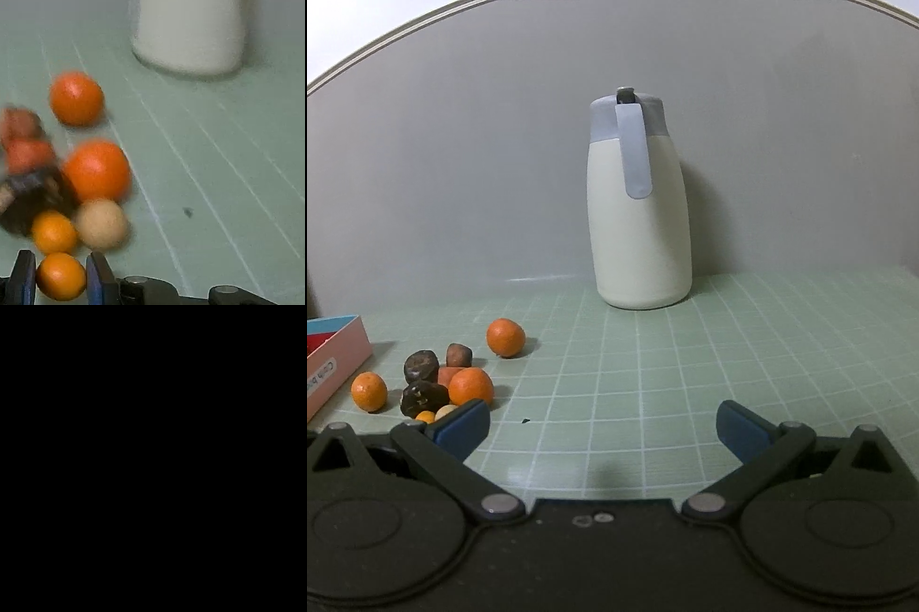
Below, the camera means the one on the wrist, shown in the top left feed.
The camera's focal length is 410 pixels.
Query: Figure out whether the small orange fruit at (61,277) or the larger orange at (96,169) is nearer the camera.
Result: the small orange fruit
Query: Where along the depth axis is the pale tan ball-shaped fruit at (102,224), counting from the camera? Report lengths in centimetres.
Result: 18.7 centimetres
Query: How far off is the point at (266,114) from whoever took this picture? Report lengths in centimetres.
Result: 37.6 centimetres
Query: Work out how much farther the green gridded table at (255,168) lies from the camera than the point at (90,186) does. Report lengths in centimetres.
Result: 8.8 centimetres
Query: How far back from the lens is the point at (181,74)? Report lengths in centimetres.
Result: 40.8 centimetres
Query: What's the depth to the point at (171,168)? Report lengths in centimetres.
Result: 27.7 centimetres
Query: the camera and the point at (246,154) more than 57 centimetres apart? Reply YES or NO.
Result: NO
